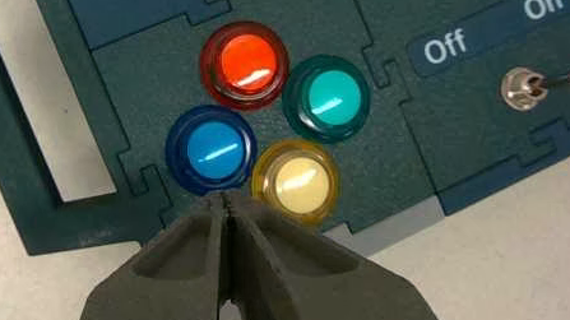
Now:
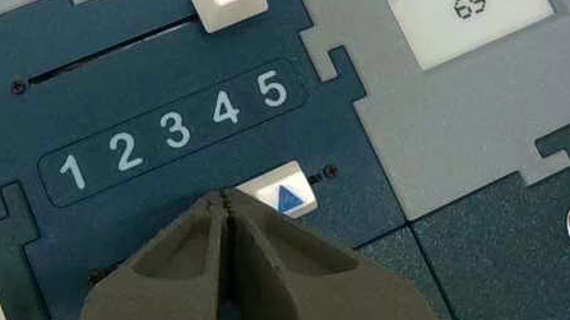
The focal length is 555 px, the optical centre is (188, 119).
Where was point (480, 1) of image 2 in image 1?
out of view
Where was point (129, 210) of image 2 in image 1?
out of view
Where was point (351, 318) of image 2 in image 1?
on the gripper
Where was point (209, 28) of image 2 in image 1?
out of view
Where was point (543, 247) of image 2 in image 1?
out of view
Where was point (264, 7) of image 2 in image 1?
out of view
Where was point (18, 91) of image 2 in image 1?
out of view
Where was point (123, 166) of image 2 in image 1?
out of view
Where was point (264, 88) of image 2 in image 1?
out of view
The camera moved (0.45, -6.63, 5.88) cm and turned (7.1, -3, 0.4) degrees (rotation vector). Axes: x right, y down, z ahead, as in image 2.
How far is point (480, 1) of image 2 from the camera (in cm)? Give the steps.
Same point in image 1: out of view, so can't triangulate
Estimated depth ≈ 16.8 cm
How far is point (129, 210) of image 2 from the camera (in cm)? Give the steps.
Same point in image 1: out of view, so can't triangulate
Estimated depth ≈ 14.8 cm
